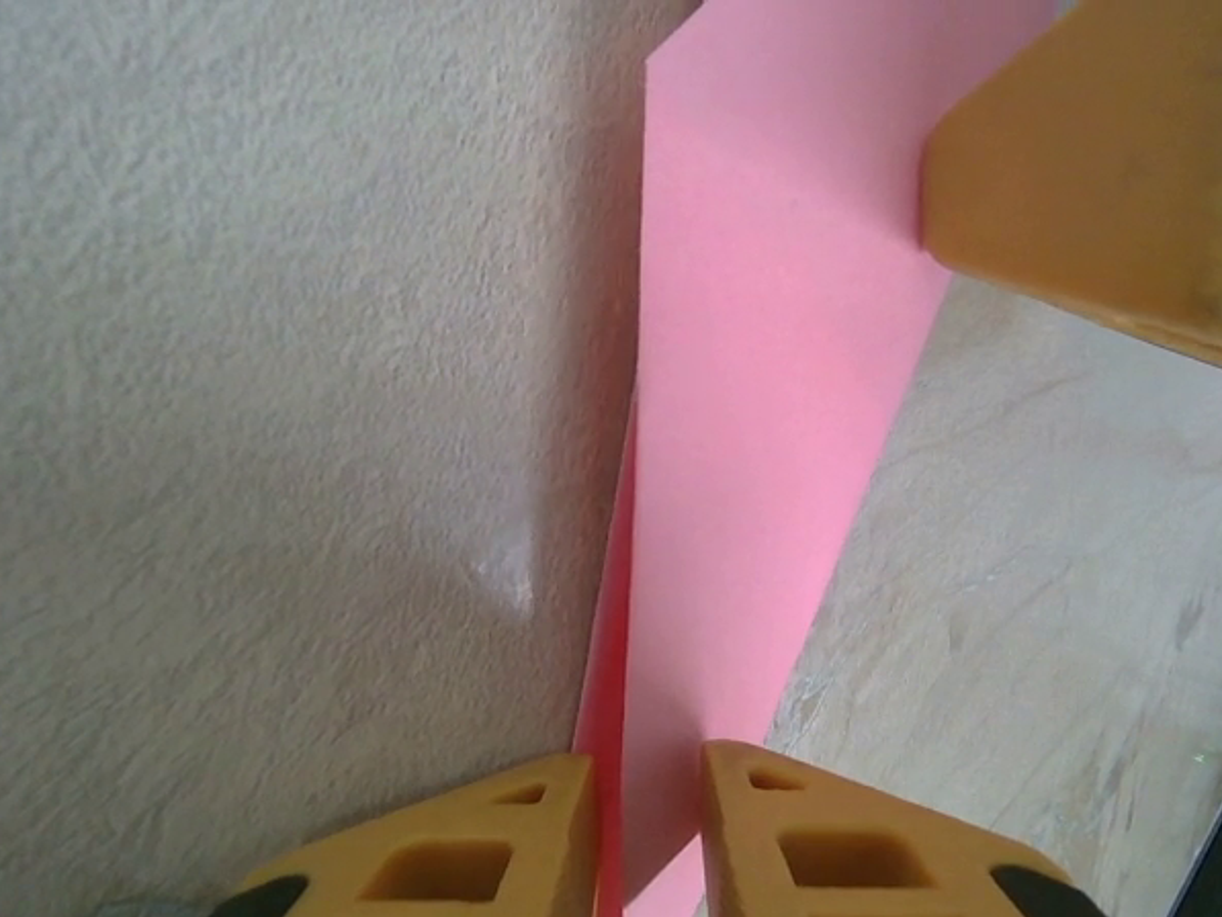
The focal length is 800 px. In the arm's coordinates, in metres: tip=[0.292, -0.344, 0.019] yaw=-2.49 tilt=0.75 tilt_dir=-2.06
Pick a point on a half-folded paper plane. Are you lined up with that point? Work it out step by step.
Half-folded paper plane: at (754, 410)
Going straight down, the gripper lands at: (639, 777)
Offset right in the picture: about 0.014 m
Offset up in the picture: about 0.042 m
Picture right, in the arm's axes = (cos(yaw), sin(yaw)) = (cos(-2.49), sin(-2.49)) = (-0.795, -0.606)
Picture up, in the arm's axes = (-sin(yaw), cos(yaw)) = (0.606, -0.795)
Move = offset right * picture right + offset up * picture up = 0.014 * (-0.795, -0.606) + 0.042 * (0.606, -0.795) = (0.014, -0.042) m
Goal = tip + move = (0.292, -0.344) + (0.014, -0.042) = (0.306, -0.386) m
Distance to move = sqrt(0.014^2 + (-0.042)^2) = 0.044 m
Lined up (within 0.02 m)? 0.044 >= 0.02, so no
